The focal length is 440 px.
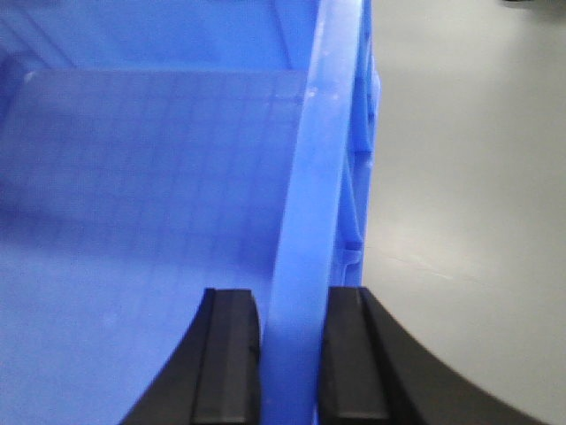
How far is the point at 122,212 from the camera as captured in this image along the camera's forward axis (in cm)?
32.8

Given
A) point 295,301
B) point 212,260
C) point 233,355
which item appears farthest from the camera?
point 212,260

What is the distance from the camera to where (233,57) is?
31.7cm

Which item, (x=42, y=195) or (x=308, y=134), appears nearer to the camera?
(x=308, y=134)

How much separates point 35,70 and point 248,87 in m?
0.20

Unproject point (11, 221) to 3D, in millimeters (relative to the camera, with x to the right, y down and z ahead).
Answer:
(-202, 19, 327)

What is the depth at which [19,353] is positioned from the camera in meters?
0.29

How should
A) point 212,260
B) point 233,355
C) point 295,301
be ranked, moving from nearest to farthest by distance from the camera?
point 233,355
point 295,301
point 212,260

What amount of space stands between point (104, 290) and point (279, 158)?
5.85 inches

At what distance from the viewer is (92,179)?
33.8cm

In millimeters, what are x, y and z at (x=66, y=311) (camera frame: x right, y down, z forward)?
(-142, 76, 288)

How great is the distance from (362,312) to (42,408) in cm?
28.5

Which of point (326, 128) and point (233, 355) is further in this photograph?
point (326, 128)

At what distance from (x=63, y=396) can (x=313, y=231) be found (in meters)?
0.27

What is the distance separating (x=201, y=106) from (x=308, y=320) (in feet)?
0.89

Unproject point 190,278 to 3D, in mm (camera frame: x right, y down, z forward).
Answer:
(-59, 53, 280)

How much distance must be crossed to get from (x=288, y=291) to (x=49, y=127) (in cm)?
34.2

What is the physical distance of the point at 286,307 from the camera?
113 millimetres

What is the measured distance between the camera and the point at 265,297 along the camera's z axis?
0.34m

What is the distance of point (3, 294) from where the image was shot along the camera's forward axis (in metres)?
0.30

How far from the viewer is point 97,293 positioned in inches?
11.49

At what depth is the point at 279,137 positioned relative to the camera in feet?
1.01

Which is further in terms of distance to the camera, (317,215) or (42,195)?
(42,195)
